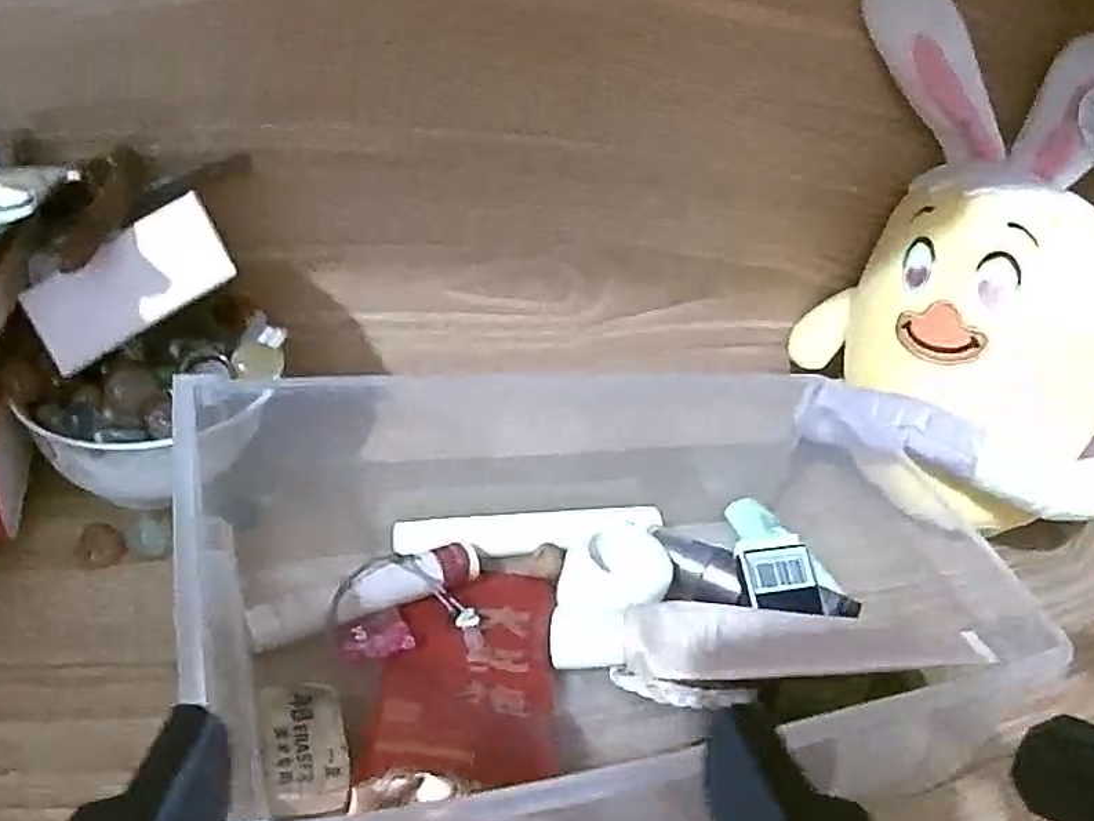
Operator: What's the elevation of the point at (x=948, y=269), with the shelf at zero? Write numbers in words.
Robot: thirteen centimetres
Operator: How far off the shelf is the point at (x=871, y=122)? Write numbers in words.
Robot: seventeen centimetres
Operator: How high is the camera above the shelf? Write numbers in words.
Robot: twenty-two centimetres
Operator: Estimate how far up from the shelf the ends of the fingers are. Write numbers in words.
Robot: eleven centimetres
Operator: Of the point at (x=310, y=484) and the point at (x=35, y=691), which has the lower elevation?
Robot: the point at (x=35, y=691)
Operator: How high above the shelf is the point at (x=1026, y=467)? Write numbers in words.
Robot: eight centimetres
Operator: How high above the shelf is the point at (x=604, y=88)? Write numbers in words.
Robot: sixteen centimetres
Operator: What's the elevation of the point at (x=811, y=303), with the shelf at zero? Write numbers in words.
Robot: six centimetres
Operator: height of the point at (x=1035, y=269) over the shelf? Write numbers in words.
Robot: fifteen centimetres
